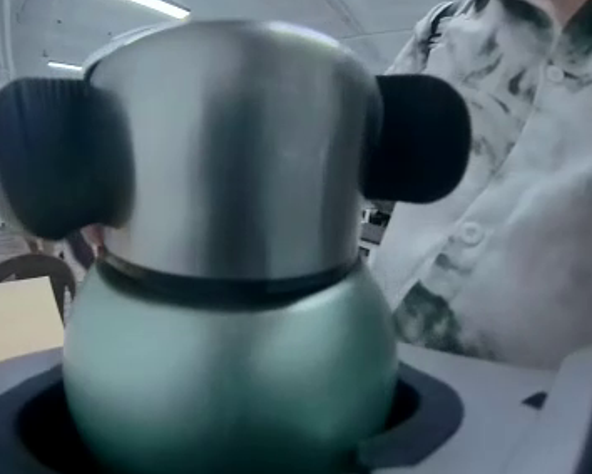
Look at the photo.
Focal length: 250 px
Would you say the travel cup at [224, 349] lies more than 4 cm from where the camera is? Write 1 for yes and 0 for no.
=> 1
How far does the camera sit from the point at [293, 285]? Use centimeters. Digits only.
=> 6.5
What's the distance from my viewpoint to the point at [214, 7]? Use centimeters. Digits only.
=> 310.4
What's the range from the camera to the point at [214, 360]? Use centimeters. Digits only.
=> 5.2
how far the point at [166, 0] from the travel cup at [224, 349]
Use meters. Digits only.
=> 3.565
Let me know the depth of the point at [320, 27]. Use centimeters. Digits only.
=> 362.0
